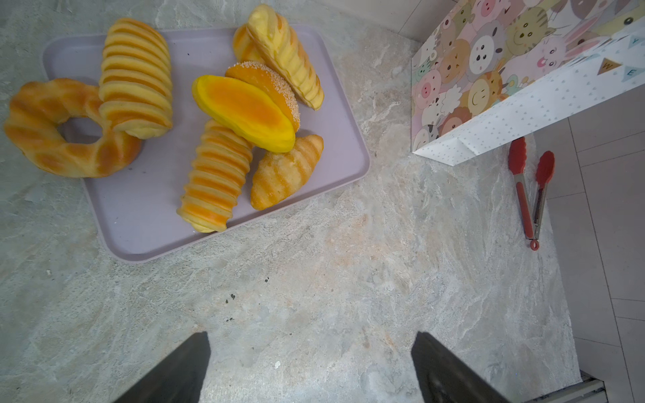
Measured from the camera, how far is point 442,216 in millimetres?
441

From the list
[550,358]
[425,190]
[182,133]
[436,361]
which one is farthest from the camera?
[550,358]

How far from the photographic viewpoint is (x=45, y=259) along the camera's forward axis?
0.769ft

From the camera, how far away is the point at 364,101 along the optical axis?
0.42m

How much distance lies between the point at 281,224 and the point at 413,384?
1.037 ft

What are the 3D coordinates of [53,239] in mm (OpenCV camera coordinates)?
(-276, 25, 240)

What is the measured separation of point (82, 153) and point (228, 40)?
0.25 meters

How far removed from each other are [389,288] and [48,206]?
1.475ft

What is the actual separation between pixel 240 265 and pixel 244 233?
4.0 centimetres

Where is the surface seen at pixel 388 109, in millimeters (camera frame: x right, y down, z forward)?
(150, -190, 440)

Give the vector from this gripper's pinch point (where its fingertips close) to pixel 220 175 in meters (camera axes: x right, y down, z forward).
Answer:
(-0.110, -0.094, 0.177)

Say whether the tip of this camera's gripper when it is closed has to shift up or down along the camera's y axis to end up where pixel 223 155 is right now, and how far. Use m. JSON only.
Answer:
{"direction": "up", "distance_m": 0.116}

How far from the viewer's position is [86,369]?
0.23m

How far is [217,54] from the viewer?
340mm

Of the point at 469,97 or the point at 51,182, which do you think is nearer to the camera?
the point at 51,182

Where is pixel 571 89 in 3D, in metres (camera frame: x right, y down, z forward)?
(0.307, -0.138, 0.267)

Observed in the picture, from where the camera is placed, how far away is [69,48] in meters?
0.28

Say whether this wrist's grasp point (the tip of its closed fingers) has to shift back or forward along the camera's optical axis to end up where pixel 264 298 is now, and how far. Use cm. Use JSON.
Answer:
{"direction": "forward", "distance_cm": 20.8}

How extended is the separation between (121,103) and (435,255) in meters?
0.50

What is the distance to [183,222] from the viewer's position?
0.28 m

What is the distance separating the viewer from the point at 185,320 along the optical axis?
268 millimetres

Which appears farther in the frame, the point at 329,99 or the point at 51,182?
the point at 329,99

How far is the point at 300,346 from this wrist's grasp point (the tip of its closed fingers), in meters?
0.24

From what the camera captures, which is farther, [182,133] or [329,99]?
[329,99]

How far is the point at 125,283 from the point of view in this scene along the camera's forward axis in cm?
25.4

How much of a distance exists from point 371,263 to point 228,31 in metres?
0.41

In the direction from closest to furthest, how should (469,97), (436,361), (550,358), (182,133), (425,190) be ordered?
(436,361), (182,133), (469,97), (425,190), (550,358)
